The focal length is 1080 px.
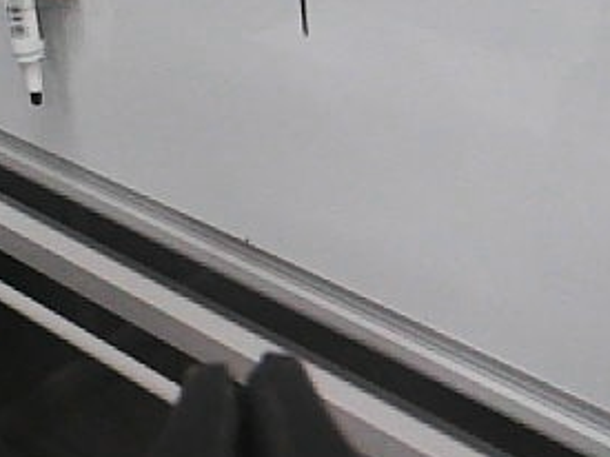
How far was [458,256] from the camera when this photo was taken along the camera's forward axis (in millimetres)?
370

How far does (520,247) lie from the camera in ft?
1.157

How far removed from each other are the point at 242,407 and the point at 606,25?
22.9 centimetres

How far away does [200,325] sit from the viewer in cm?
47.6

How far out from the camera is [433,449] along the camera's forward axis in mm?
420

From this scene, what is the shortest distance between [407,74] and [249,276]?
0.124 meters

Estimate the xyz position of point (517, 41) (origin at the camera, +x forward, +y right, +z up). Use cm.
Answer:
(31.9, 6.2, 5.5)

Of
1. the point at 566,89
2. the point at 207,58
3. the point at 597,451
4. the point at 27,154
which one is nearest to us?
the point at 566,89

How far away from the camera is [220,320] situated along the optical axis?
1.561 feet

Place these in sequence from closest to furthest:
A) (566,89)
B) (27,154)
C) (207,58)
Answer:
1. (566,89)
2. (207,58)
3. (27,154)

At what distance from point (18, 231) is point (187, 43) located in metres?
0.178

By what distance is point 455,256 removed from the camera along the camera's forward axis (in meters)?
0.371

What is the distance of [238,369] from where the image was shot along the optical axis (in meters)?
0.465

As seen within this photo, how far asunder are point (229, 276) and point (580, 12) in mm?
196

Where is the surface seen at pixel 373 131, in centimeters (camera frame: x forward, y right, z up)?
(36.9, 2.3, 3.3)

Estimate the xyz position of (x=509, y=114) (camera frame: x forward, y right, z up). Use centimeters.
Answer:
(33.2, 6.2, 3.5)

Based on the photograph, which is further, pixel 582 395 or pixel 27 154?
pixel 27 154

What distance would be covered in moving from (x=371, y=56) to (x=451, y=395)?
0.136 meters

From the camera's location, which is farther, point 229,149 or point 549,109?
point 229,149

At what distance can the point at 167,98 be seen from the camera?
42.8 centimetres

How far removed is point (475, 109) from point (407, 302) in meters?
0.087

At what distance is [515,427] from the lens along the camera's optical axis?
40.1 centimetres

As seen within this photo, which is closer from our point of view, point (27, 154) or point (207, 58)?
point (207, 58)
